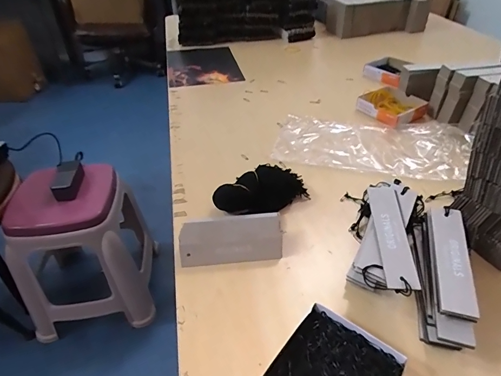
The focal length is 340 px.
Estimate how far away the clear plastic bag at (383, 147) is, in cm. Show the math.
Edge pixels: (275, 140), (470, 153)
Real span ≈ 35.8 cm
Span in pixels = √((470 - 275)² + (153 - 140)²) = 195 px
Depth = focal length · real span / span in pixels = 340 · 35.8 / 195 = 62.4 cm
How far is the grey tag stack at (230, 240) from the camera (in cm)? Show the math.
Edge pixels: (179, 244), (282, 234)
Real span ≈ 13.3 cm
Span in pixels = √((282 - 179)² + (244 - 234)²) = 103 px
Depth = focal length · real span / span in pixels = 340 · 13.3 / 103 = 43.9 cm
